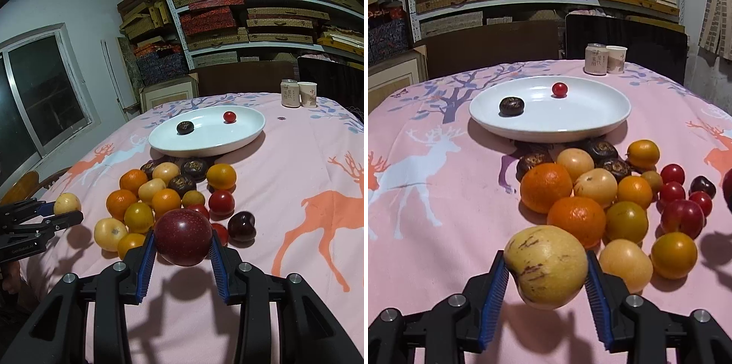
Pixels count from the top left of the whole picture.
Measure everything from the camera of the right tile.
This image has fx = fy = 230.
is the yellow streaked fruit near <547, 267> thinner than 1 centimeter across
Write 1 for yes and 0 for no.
0
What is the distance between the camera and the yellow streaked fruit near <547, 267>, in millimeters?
93 millimeters or so.
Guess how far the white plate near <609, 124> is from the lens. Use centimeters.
Roughly 26.8 centimeters.
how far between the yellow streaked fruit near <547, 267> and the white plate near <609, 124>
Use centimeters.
The distance is about 22.7 centimeters.
